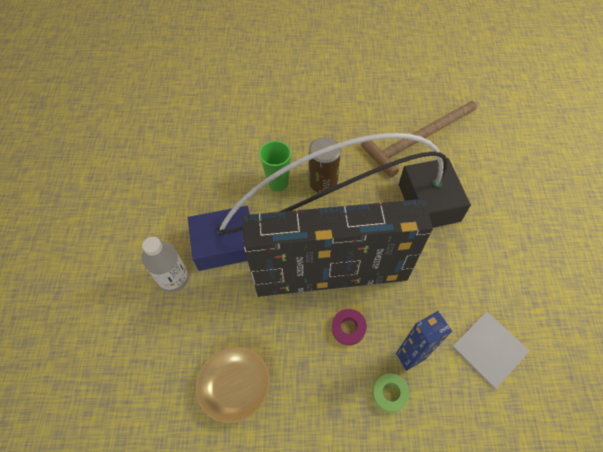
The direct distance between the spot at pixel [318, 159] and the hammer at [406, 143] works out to 0.263 metres.
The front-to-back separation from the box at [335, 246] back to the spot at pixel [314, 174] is 0.224 metres.
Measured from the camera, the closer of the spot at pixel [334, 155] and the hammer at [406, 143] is the spot at pixel [334, 155].
